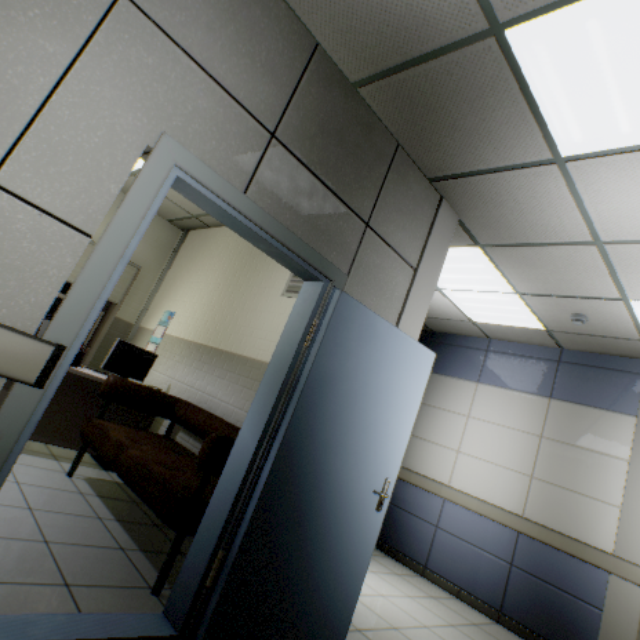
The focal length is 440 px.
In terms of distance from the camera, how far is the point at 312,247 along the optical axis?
2681 millimetres

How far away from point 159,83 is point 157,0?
368 mm

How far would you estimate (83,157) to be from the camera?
184cm

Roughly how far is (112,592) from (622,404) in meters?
5.29

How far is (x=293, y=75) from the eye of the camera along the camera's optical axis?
2.49 metres

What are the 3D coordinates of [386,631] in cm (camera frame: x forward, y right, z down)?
(359, 53, 241)

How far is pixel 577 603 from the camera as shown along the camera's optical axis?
466cm

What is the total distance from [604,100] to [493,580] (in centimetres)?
518

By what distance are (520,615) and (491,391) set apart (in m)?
2.55

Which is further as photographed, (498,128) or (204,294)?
(204,294)

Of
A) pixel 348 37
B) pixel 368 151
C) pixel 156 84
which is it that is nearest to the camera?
pixel 156 84

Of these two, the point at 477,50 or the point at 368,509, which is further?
the point at 368,509

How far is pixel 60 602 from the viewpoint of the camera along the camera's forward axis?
7.59ft

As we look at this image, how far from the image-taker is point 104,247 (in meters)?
1.91

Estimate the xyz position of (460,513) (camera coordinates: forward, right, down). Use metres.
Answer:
(5.79, 1.81, 2.47)

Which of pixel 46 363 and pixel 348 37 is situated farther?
pixel 348 37

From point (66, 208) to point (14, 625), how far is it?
1761 millimetres

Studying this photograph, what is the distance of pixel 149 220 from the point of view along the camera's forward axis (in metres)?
2.04

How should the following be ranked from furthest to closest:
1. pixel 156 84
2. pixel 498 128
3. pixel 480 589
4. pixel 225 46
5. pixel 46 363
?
pixel 480 589 > pixel 498 128 > pixel 225 46 > pixel 156 84 > pixel 46 363

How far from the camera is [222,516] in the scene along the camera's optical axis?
2.53m

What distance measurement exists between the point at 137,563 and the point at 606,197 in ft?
12.9

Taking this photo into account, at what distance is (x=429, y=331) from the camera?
726 centimetres

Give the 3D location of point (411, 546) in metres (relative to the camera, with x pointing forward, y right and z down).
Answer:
(6.04, 1.23, 3.00)
